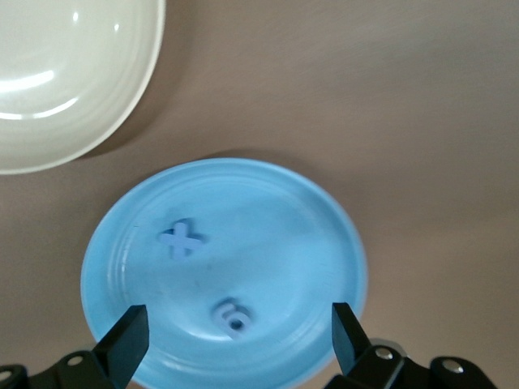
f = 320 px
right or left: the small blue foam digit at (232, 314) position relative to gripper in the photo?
Left

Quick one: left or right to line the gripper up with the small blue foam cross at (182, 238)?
Left

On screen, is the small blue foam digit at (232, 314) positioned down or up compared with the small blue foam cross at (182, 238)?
Down

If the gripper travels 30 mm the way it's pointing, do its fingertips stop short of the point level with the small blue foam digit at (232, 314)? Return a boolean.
True

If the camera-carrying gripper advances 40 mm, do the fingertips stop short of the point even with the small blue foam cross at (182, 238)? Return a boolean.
True

